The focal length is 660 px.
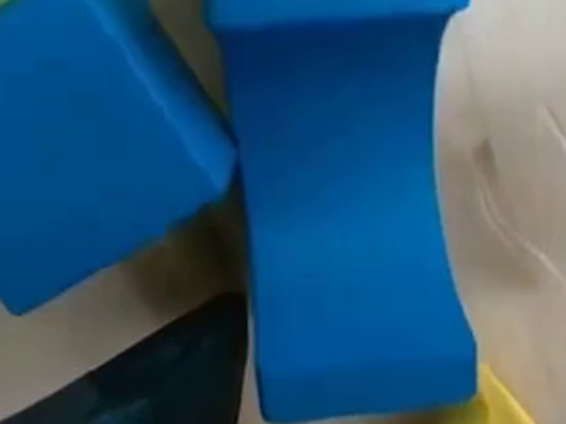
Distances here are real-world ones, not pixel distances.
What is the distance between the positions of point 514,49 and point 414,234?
0.037m

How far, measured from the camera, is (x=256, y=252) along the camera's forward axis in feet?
0.299

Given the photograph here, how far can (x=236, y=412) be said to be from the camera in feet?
0.315

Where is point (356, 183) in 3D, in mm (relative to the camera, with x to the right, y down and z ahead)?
(10, -4, 88)

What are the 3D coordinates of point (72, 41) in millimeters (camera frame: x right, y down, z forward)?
(-22, -18, 73)

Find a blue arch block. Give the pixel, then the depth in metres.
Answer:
(339, 181), 0.088 metres

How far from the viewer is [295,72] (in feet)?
0.266

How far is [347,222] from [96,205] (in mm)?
32

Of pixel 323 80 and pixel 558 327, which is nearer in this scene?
pixel 323 80

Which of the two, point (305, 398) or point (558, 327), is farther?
point (558, 327)

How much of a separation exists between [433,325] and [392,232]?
1.4cm

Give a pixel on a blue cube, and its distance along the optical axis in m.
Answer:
[35,130], 0.076 m

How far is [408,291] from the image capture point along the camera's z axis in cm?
8.9

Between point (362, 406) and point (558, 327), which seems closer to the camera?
point (362, 406)

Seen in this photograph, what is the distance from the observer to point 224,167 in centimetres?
8.3

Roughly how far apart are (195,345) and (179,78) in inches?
1.38

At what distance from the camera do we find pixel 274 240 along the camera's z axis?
0.090m

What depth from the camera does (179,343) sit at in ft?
0.272

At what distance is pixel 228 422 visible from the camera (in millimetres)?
93
